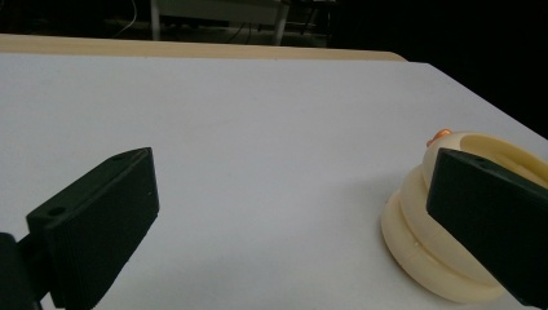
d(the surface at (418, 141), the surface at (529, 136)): 0.26 metres
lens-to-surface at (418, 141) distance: 0.38 metres
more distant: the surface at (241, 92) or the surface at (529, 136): the surface at (529, 136)
